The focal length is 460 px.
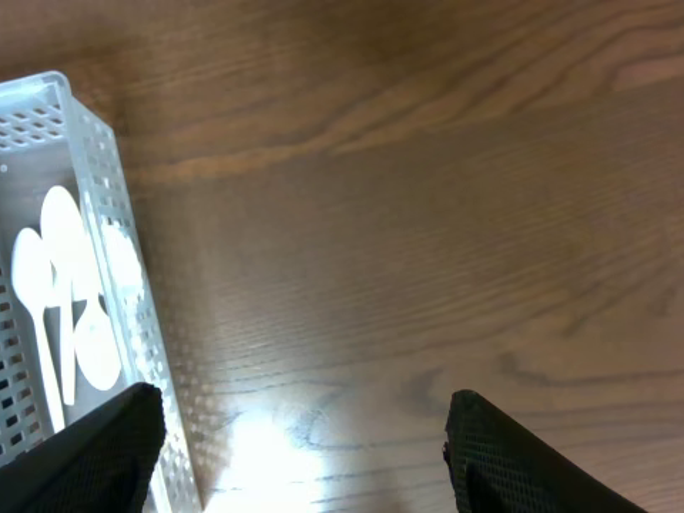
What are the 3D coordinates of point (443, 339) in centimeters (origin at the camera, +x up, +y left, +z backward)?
(-6.5, -7.9, -37.0)

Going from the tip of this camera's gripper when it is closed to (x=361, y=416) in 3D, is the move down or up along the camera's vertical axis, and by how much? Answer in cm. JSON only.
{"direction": "down", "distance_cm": 9.2}

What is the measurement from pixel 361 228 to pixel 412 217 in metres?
0.041

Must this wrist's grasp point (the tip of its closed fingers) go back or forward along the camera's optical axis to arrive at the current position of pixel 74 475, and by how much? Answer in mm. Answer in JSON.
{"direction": "back", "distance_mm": 32}

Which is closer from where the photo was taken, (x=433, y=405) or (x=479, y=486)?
(x=479, y=486)

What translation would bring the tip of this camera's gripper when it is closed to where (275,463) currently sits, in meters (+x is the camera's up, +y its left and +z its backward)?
(-0.130, 0.045, -0.269)

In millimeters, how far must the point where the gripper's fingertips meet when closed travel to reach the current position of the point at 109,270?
220

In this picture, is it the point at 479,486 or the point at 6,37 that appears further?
the point at 6,37

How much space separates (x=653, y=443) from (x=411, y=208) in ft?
0.879

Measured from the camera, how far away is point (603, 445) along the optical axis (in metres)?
0.383

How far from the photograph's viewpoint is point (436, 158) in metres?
0.364

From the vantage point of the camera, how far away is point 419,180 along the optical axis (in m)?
0.364

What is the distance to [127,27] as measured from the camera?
0.341m

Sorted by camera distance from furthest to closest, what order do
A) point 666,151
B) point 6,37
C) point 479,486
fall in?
point 666,151, point 6,37, point 479,486

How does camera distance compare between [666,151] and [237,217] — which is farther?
[666,151]

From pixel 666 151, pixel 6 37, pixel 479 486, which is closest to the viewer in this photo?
pixel 479 486

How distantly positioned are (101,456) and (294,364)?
0.296 m

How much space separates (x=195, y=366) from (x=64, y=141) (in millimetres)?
202

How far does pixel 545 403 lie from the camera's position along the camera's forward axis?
0.378 m

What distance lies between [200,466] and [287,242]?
191mm

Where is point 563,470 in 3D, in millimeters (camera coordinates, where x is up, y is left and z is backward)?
(-30, -31, -67)

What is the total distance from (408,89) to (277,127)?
0.105 m

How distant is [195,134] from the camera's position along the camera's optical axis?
1.144 feet

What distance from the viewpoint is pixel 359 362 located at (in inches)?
14.40

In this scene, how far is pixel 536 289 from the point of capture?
1.228 feet

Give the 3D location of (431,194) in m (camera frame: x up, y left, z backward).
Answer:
(0.048, -0.068, -0.365)

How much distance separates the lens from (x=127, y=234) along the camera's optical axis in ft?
1.064
